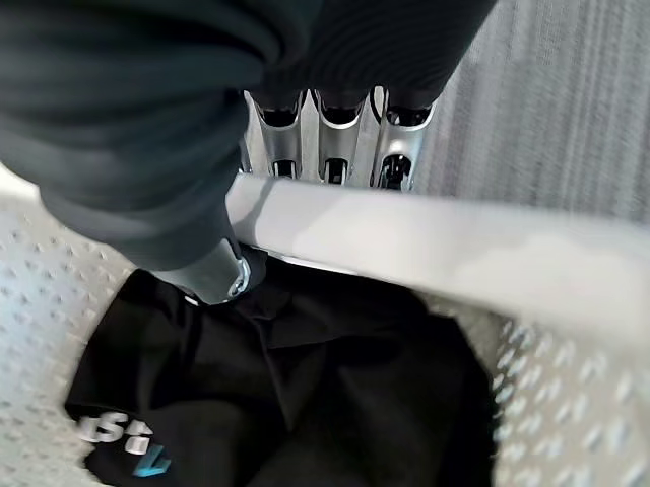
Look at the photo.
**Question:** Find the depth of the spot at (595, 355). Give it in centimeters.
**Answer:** The depth is 8.1 cm.

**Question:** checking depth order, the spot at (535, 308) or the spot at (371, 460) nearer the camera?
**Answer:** Pretty sure it's the spot at (535, 308).

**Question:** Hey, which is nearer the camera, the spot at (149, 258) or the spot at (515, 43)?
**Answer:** The spot at (149, 258) is nearer the lens.

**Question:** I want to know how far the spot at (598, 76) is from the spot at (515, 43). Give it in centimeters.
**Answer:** About 12.7 cm.

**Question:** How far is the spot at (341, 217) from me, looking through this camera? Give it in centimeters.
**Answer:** The camera is 9.2 cm from the spot at (341, 217).

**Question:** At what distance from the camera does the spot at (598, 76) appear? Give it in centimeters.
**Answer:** I'd estimate 45.3 cm.

